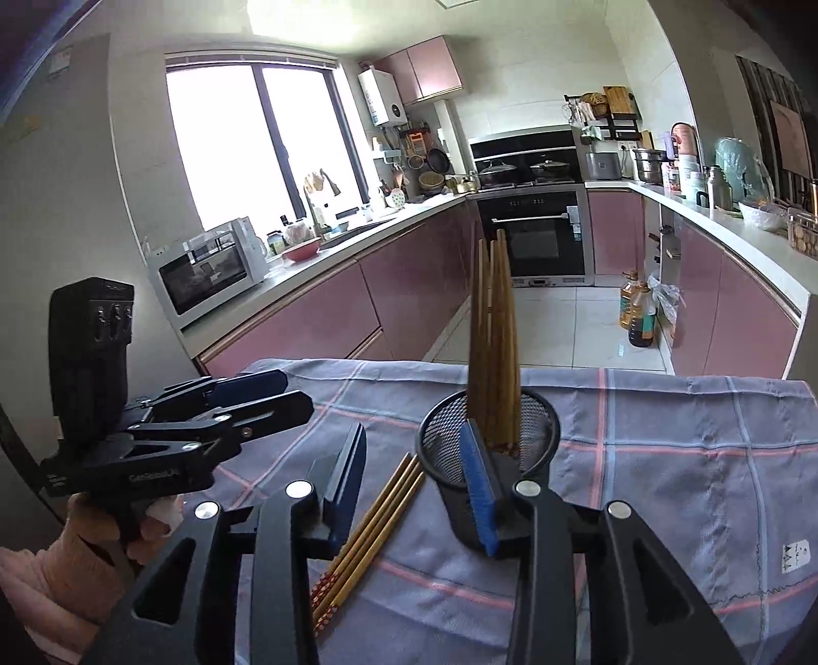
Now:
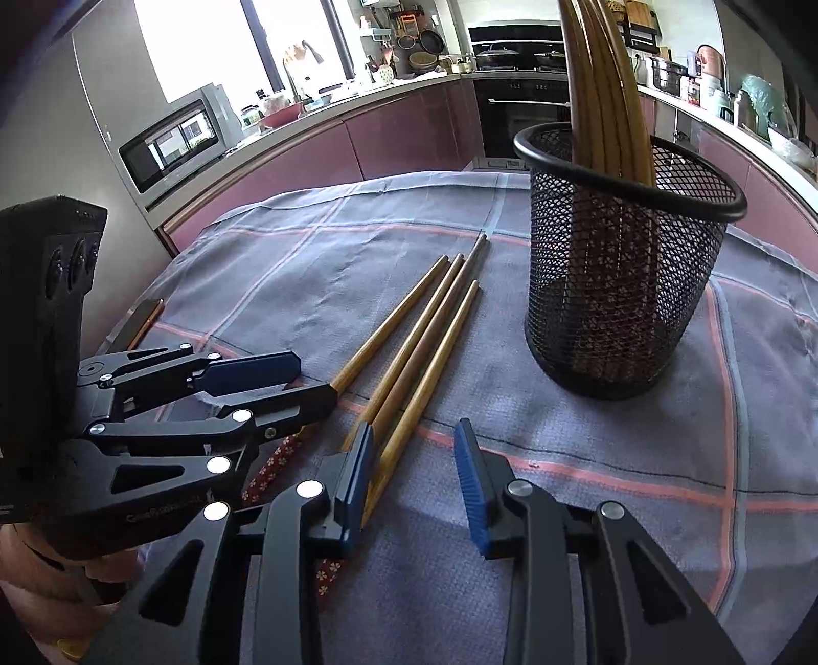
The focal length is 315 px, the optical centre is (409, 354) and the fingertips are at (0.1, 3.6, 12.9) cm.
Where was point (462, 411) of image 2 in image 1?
[402, 554]
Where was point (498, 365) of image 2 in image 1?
[427, 529]
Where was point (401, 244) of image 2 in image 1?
[383, 437]
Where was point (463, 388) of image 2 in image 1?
[405, 540]
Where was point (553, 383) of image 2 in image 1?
[458, 541]
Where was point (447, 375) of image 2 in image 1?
[395, 532]
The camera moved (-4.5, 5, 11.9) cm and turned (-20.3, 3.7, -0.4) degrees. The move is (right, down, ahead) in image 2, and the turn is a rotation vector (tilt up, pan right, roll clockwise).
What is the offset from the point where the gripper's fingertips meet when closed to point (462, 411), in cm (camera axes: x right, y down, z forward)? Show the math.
In image 1: (402, 554)
Lens distortion: noticeable, but triangulation still works here
Corrected for the turn = (402, 554) rotated by (20.3, -3.7, 0.4) degrees = (383, 422)
Disparity in x = 383 - 462 = -79 px
Pixels from centre = 383 - 409 = -26 px
Depth = (focal length * move right - pixels from centre * move ahead) / disparity = (315 * (-4.5) - (-26) * 11.9) / (-79) = (-1417.5 - (-309.4)) / (-79) = -1108.1 / (-79) = 14.0 cm
Right of the camera = (x - centre x) * depth / focal length = (462 - 409) * 14.0 / 315 = 2.4 cm
Down from the camera = (y - centre y) * depth / focal length = (411 - 354) * 14.0 / 315 = 2.5 cm
From the fingertips = (right, down, depth) - fingertips = (2.4, 2.5, 14.0) - (0.1, 3.6, 12.9) = (2.3, -1.1, 1.1) cm
Between the fingers? maybe
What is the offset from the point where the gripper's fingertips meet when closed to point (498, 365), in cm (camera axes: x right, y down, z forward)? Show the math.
In image 1: (427, 529)
Lens distortion: noticeable, but triangulation still works here
Corrected for the turn = (427, 529) rotated by (20.3, -3.7, 0.4) degrees = (405, 402)
Disparity in x = 405 - 498 = -93 px
Pixels from centre = 405 - 409 = -4 px
Depth = (focal length * move right - pixels from centre * move ahead) / disparity = (315 * (-4.5) - (-4) * 11.9) / (-93) = (-1417.5 - (-47.6)) / (-93) = -1369.9 / (-93) = 14.7 cm
Right of the camera = (x - centre x) * depth / focal length = (498 - 409) * 14.7 / 315 = 4.2 cm
Down from the camera = (y - centre y) * depth / focal length = (365 - 354) * 14.7 / 315 = 0.5 cm
From the fingertips = (right, down, depth) - fingertips = (4.2, 0.5, 14.7) - (0.1, 3.6, 12.9) = (4.1, -3.1, 1.8) cm
Between the fingers? no
